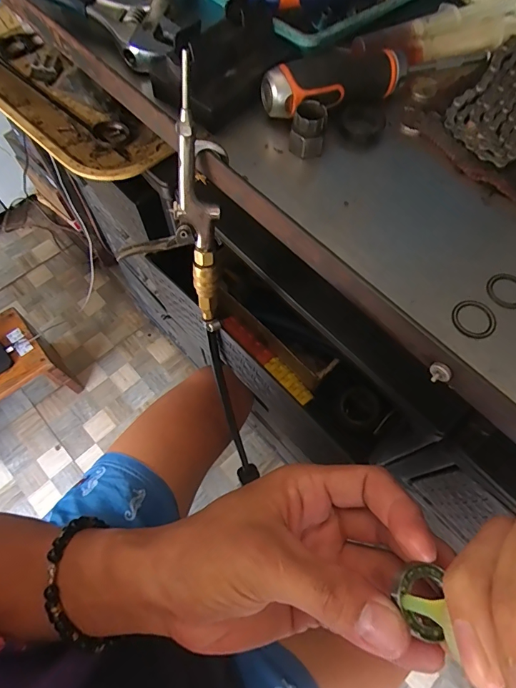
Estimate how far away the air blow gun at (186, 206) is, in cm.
30.9
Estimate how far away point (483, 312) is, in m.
0.241
